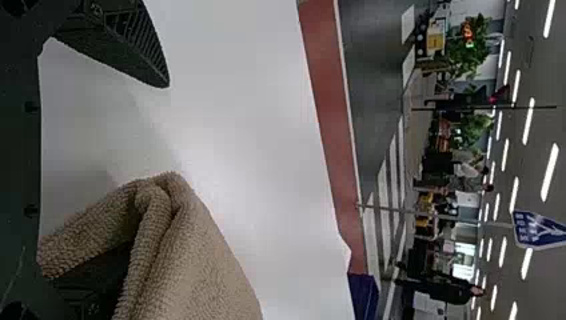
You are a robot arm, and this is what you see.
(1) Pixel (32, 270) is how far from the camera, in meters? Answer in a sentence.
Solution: The range from the camera to pixel (32, 270) is 0.088 meters.
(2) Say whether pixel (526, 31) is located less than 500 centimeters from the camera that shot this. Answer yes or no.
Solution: No
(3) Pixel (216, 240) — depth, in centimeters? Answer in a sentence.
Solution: The camera sees pixel (216, 240) at a depth of 17.1 centimeters.
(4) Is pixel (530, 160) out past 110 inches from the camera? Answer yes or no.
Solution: Yes
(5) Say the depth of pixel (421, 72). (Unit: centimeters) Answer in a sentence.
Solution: Pixel (421, 72) appears at a camera distance of 733.1 centimeters.
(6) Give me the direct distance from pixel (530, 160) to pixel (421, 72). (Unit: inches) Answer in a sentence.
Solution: As the crow flies, pixel (530, 160) to pixel (421, 72) is 123.2 inches.
